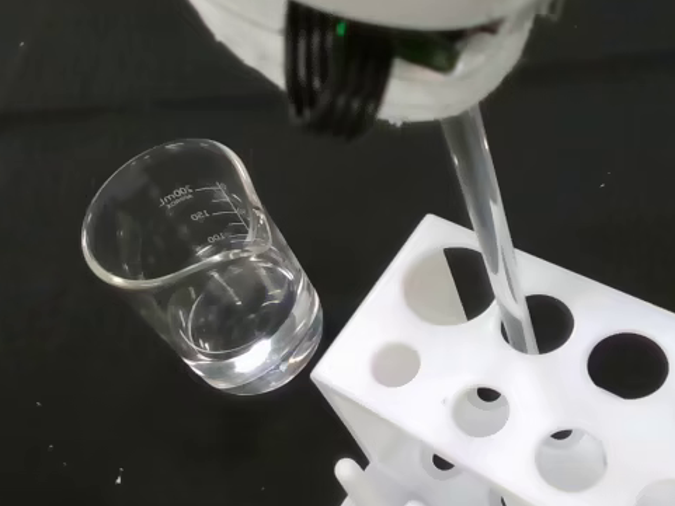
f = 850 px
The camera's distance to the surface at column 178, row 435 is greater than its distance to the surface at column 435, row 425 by 5 inches.
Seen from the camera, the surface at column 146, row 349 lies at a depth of 16 inches.
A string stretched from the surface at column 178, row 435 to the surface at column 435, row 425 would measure 6 inches.
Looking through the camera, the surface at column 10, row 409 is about 16 inches away.
